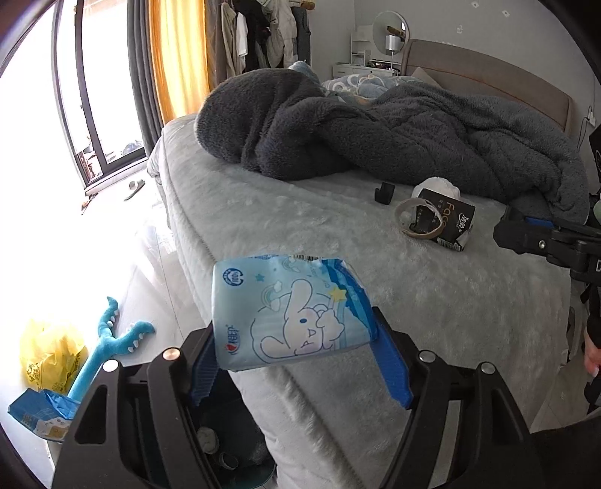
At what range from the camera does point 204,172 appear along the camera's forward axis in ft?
1.246

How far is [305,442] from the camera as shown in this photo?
113 mm

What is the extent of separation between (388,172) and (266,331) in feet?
1.043

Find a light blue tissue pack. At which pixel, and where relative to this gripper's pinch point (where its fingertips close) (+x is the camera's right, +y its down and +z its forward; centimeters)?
[289, 312], offset (-0.4, -0.6, -2.9)

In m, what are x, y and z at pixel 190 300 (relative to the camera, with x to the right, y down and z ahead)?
(-0.361, 0.170, 0.699)

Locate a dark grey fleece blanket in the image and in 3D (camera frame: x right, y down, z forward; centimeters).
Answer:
(376, 132), at (11.4, -17.2, 29.6)

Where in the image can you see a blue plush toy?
[109,350]

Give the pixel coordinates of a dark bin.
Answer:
[225,448]

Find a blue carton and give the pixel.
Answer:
(41, 418)

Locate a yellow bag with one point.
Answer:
(49, 354)

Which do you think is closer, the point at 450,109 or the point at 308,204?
the point at 308,204

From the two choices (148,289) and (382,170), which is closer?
(382,170)

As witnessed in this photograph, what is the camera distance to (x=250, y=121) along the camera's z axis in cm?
31.6

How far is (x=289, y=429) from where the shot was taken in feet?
0.418

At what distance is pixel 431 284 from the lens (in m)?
0.182

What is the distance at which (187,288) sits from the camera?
735mm

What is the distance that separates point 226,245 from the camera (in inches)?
9.51

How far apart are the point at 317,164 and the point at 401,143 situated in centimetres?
14.1

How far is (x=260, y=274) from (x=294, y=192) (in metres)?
0.209

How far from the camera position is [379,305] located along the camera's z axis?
16.9cm

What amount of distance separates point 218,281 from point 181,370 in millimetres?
49

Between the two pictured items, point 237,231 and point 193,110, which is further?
point 193,110

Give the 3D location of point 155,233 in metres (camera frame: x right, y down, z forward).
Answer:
(-0.690, -0.079, 0.963)
